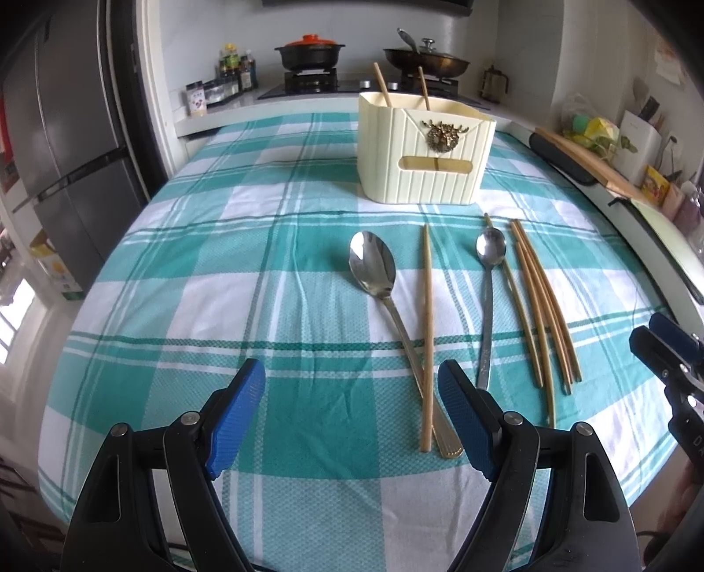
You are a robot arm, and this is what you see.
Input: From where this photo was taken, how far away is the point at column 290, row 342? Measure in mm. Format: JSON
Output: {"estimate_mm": 200}
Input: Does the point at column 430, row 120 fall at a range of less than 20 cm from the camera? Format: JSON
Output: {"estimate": false}
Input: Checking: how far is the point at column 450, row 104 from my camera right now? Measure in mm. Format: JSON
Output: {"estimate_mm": 322}
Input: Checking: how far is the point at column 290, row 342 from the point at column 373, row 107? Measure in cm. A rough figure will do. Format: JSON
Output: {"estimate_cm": 25}
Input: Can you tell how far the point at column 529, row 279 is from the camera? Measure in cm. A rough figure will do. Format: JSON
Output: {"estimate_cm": 24}
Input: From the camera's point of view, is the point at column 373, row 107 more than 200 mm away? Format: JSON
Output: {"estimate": true}
